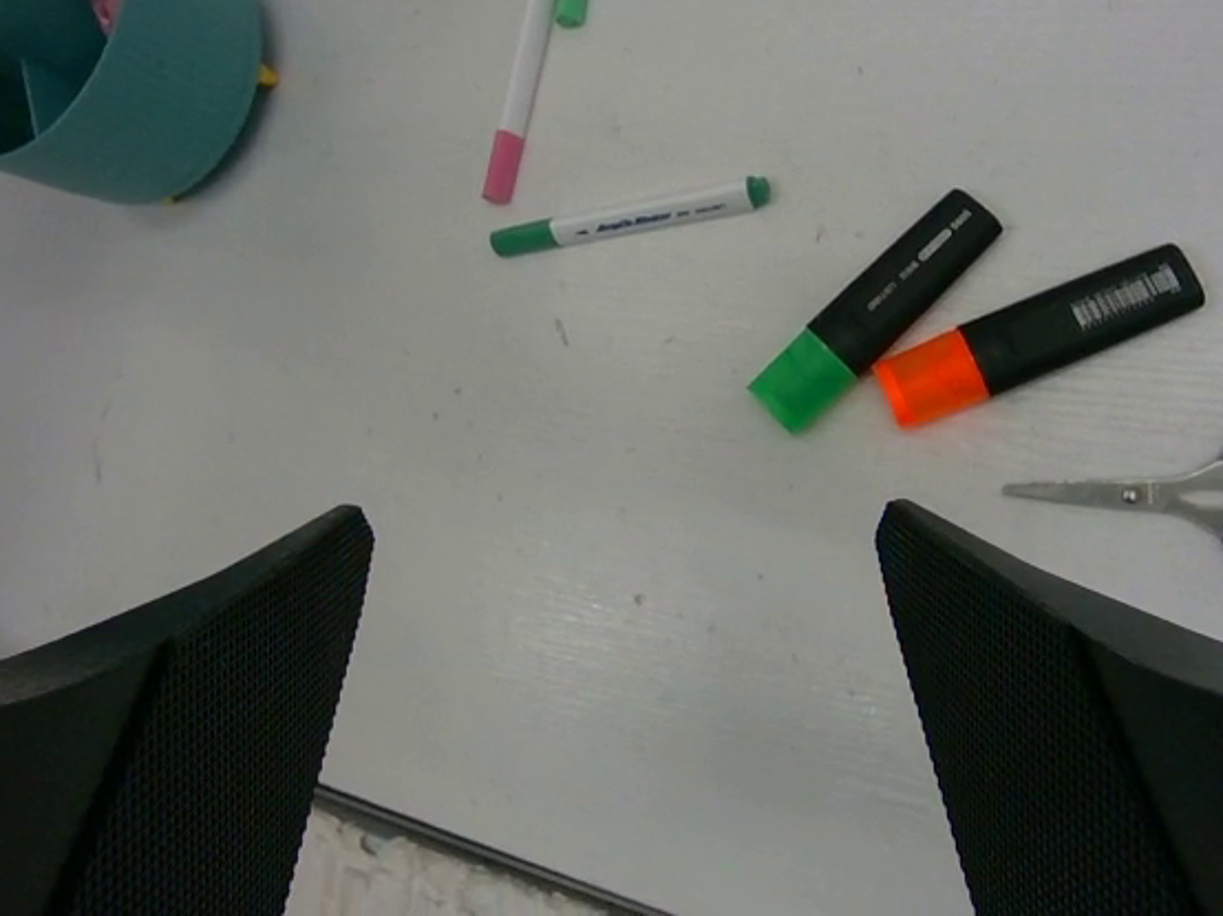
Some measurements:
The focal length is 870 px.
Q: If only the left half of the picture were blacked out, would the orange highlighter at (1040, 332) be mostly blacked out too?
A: no
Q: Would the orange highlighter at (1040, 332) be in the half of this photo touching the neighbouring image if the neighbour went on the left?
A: no
